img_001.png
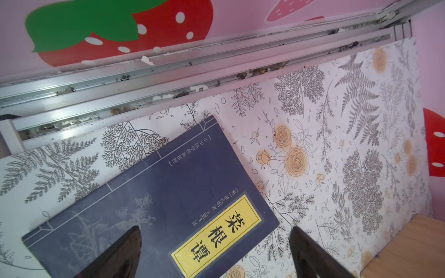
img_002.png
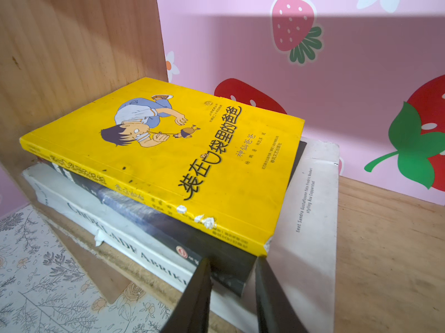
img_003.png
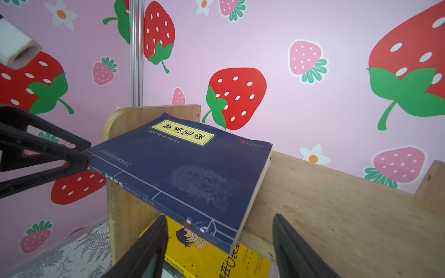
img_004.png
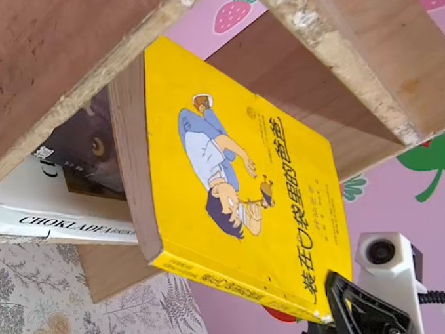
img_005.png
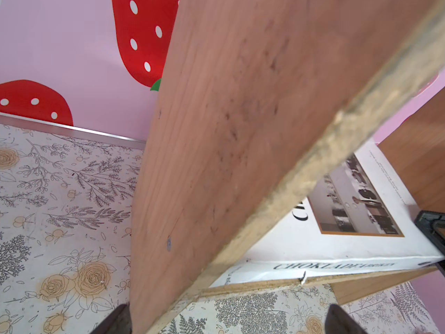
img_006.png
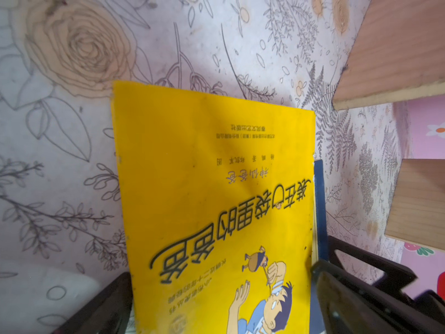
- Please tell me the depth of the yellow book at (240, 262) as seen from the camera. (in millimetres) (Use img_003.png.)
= 249
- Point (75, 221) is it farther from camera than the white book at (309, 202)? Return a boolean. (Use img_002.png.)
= True
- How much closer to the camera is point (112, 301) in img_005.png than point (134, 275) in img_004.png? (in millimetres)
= 311
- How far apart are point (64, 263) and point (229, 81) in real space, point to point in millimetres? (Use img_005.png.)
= 329
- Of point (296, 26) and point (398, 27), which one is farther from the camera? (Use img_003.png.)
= point (296, 26)
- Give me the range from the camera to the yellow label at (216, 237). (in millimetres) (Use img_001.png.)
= 159
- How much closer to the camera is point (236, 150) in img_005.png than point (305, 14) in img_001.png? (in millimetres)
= 147
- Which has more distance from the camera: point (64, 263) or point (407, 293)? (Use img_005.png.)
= point (407, 293)
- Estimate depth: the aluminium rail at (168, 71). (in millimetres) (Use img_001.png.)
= 194
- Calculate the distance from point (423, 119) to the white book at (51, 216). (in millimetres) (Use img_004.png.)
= 360
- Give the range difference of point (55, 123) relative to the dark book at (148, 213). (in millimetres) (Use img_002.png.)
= 49
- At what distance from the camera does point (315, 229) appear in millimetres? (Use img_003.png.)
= 133
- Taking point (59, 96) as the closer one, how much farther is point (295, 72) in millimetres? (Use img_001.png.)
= 50
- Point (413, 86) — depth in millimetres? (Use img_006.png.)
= 163
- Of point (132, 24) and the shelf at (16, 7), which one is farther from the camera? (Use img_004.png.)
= shelf at (16, 7)
